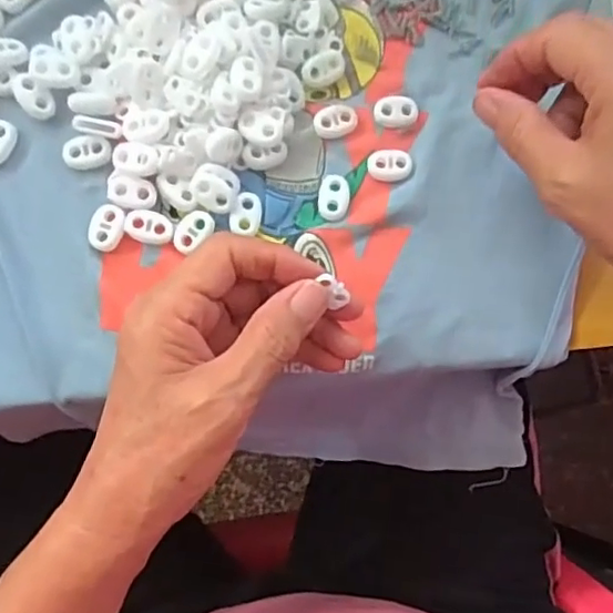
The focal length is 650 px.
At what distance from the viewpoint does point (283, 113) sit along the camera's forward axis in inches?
12.56

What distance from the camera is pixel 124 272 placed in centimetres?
31.5

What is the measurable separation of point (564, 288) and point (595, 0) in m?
0.16

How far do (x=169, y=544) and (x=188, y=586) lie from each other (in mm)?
35

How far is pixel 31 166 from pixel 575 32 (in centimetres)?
25.0

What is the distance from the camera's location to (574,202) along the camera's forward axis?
0.26m

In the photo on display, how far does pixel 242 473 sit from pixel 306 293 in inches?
23.94

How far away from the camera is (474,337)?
328mm

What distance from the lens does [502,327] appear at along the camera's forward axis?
0.33 m

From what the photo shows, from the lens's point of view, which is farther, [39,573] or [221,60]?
[221,60]

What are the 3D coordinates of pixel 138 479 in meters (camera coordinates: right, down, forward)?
(-0.063, 0.065, 0.243)

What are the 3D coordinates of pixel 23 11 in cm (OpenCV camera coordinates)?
(-13.7, -14.3, 32.8)

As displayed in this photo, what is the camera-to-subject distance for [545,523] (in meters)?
0.42

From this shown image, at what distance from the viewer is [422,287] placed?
32.7cm

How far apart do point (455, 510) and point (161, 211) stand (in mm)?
255

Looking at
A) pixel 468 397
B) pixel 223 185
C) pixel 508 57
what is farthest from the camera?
pixel 468 397

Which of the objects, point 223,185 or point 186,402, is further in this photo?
point 223,185

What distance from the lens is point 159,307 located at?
25.4 centimetres

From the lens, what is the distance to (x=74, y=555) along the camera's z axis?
246mm

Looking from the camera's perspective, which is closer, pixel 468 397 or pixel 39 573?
pixel 39 573

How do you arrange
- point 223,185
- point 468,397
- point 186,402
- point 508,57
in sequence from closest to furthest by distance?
point 186,402
point 508,57
point 223,185
point 468,397

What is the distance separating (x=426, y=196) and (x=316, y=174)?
0.06m

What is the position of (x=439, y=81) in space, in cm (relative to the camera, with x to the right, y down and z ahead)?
(7.0, -11.7, 34.3)
